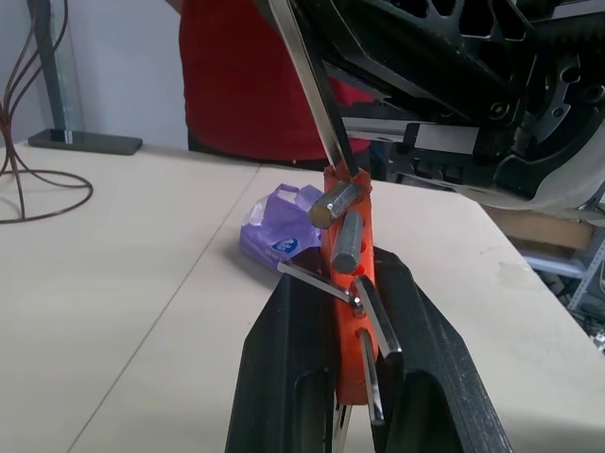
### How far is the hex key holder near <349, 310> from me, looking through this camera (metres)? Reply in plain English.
The hex key holder near <349, 310> has a depth from the camera of 0.068 m.

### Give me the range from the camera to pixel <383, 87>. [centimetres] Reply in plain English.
Pixel <383, 87> sits 8.9 cm from the camera.

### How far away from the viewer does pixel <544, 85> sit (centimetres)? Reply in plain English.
The distance from the camera to pixel <544, 85> is 9.3 cm.

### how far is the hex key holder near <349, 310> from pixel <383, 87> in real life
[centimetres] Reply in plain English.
From pixel <383, 87> to the hex key holder near <349, 310> it is 5.5 cm.

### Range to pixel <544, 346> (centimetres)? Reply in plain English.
Pixel <544, 346> lies at roughly 33.3 cm from the camera.

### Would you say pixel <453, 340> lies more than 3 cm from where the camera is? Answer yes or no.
Yes

